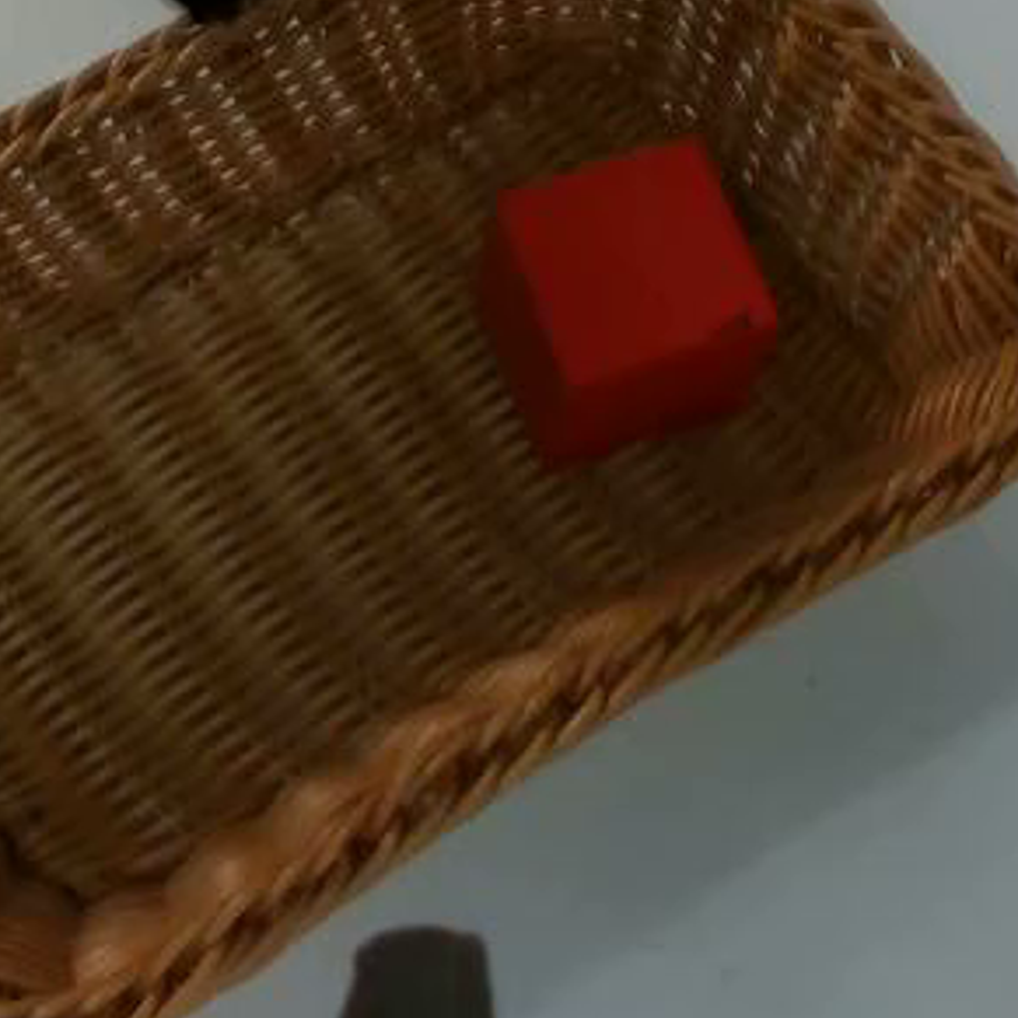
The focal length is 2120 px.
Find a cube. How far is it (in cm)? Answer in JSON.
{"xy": [634, 292], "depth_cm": 46.8}
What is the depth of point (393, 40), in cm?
52.4
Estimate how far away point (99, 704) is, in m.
0.488
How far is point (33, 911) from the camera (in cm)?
45.5
